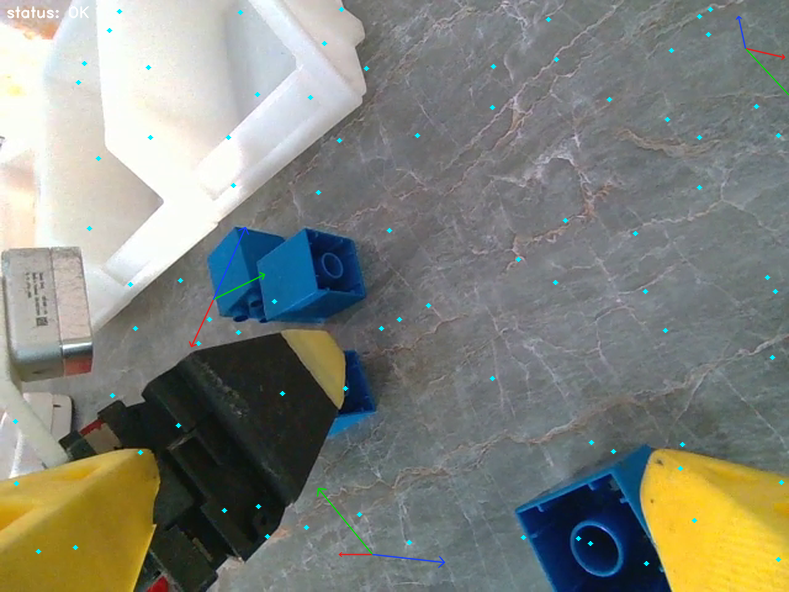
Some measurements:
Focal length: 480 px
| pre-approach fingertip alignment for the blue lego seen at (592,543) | 2.0 inches right, 1.7 inches down |
